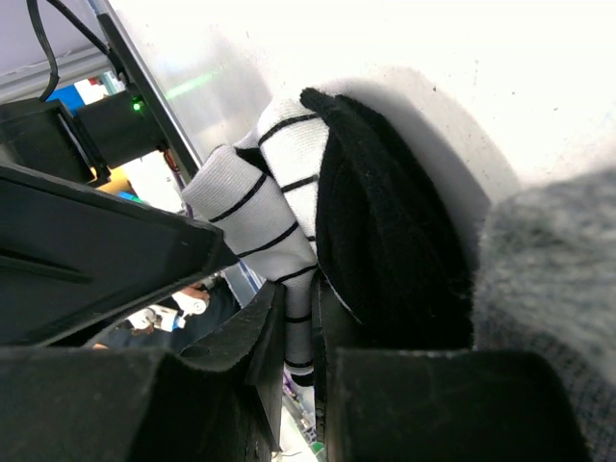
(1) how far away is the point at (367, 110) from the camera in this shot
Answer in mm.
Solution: Its depth is about 77 mm.
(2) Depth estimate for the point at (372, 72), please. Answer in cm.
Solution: That's 7.1 cm.
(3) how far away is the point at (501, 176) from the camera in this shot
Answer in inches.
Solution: 2.2 in, roughly.
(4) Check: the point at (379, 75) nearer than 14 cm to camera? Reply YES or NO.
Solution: YES
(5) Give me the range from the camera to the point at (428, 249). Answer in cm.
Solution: Maybe 7.5 cm.
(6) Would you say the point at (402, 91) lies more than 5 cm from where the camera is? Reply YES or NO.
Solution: YES
